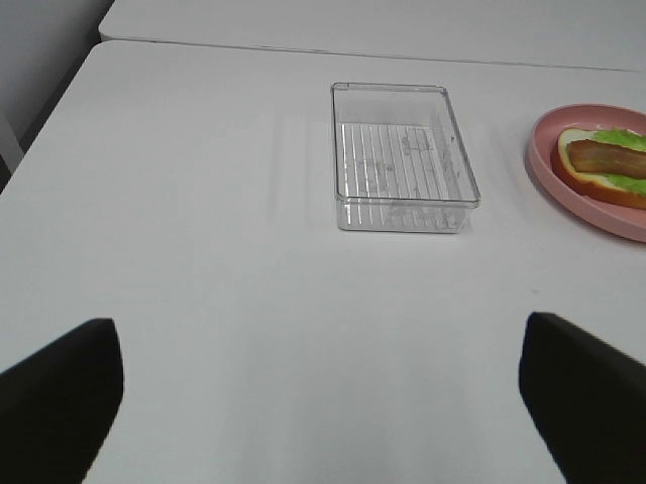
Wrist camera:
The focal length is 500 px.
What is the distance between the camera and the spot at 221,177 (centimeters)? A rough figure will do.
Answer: It's 52 centimetres away.
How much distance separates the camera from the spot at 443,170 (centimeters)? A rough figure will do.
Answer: 55 centimetres, roughly.
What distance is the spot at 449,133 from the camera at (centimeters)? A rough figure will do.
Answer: Looks like 54 centimetres.
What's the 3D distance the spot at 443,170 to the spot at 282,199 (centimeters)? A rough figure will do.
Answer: Around 18 centimetres, point to point.
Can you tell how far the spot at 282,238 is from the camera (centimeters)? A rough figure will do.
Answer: 47 centimetres.
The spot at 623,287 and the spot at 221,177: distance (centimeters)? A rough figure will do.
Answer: 40 centimetres
